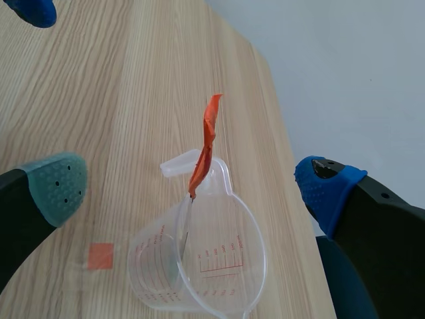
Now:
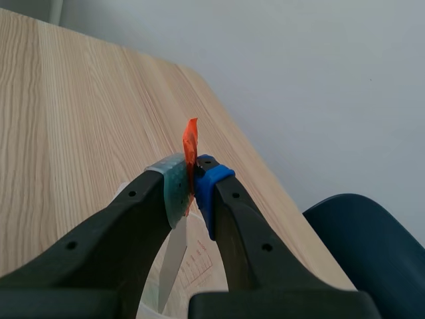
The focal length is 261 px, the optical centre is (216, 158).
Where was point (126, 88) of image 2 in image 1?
[201, 49]
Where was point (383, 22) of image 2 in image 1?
out of view
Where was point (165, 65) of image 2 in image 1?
[241, 40]
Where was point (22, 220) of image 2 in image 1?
[81, 142]
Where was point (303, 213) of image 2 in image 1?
[317, 238]
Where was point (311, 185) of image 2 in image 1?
hidden
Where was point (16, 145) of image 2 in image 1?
[94, 65]
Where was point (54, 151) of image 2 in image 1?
[124, 85]
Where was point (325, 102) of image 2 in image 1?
[373, 140]
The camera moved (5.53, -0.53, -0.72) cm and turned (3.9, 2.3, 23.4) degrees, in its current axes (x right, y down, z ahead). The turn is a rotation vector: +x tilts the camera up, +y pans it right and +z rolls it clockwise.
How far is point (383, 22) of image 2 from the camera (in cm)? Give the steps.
Same point in image 1: out of view, so can't triangulate
Depth ≈ 73.4 cm
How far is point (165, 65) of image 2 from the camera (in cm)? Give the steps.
Same point in image 1: (241, 40)
Lens distortion: small
Corrected for the turn = (241, 40) rotated by (-3.9, -2.3, -23.4) degrees = (186, 62)
Shift in x = 186 − 165 = 21 px
Pixels from centre = 186 − 216 = -30 px
Depth = (focal length × move right − pixels from centre × move ahead) ÷ shift = (261 × 5.53 − (-30) × (-0.72)) ÷ 21 = (1443.33 − 21.6) ÷ 21 = 1421.73 ÷ 21 = 67.7 cm
